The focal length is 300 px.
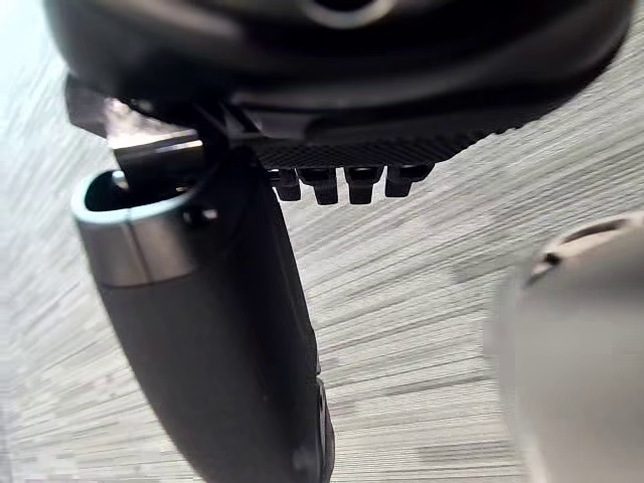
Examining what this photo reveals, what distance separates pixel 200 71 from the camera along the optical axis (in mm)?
44

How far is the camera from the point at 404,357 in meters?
0.630

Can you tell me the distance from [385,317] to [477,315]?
0.177 metres

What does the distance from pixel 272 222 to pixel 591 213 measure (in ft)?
1.884

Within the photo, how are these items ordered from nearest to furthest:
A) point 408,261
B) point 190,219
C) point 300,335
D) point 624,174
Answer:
point 190,219 < point 300,335 < point 624,174 < point 408,261

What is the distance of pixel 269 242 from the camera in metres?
0.059

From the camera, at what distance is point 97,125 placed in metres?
0.052

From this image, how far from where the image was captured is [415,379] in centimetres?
61.9

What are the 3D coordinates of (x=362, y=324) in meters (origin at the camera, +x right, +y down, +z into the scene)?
(0.073, 0.176, 0.671)

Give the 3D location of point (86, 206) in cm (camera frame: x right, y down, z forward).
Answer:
(-4.0, -0.6, 4.9)

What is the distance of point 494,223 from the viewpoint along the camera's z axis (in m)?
0.533

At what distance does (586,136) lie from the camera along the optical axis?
468 mm

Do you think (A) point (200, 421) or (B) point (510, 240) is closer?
(A) point (200, 421)

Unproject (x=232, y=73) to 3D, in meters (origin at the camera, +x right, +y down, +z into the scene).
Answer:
(-0.014, -0.025, 0.045)

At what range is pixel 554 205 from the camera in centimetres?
48.7

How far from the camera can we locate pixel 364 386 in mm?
673

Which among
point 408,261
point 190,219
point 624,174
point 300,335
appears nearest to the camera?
point 190,219

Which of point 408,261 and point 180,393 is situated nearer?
point 180,393

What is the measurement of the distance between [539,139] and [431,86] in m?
0.578

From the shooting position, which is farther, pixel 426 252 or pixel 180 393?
pixel 426 252

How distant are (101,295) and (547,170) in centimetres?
60.5

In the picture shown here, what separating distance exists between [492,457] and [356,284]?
1.320 feet

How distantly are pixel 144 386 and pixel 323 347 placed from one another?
69.8 centimetres
